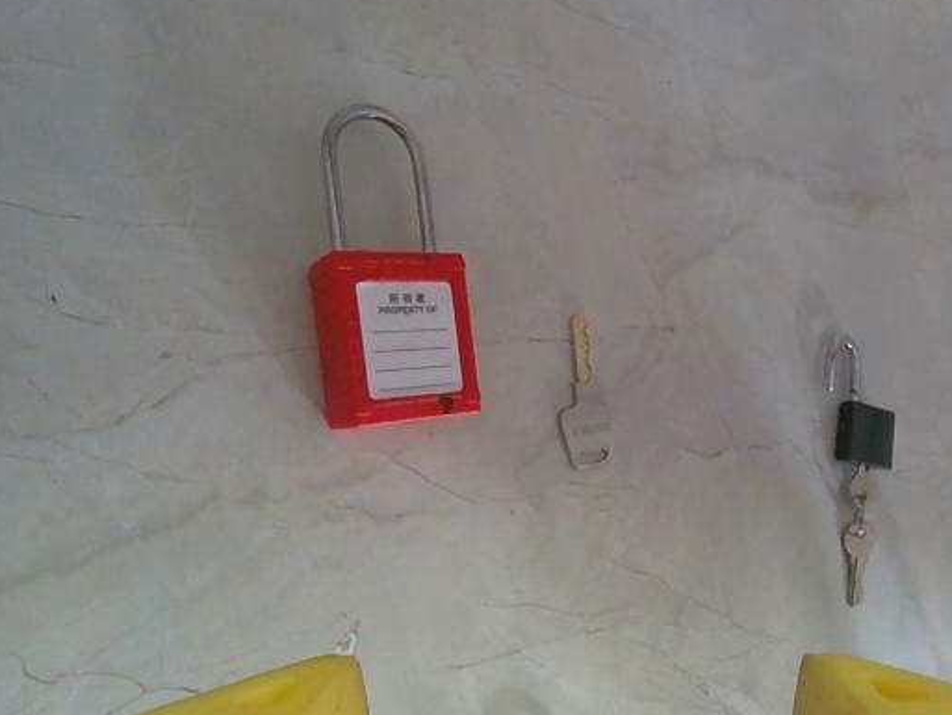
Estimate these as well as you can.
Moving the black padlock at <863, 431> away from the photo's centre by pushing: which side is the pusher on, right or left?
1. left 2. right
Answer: 1
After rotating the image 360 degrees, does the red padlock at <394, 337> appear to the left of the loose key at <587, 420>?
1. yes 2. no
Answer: 1
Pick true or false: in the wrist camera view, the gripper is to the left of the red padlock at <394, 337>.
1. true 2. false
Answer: 2
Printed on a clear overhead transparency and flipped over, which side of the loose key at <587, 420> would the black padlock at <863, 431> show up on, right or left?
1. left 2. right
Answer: 1
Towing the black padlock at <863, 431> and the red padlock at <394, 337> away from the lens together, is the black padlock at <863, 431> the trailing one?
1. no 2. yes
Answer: 1
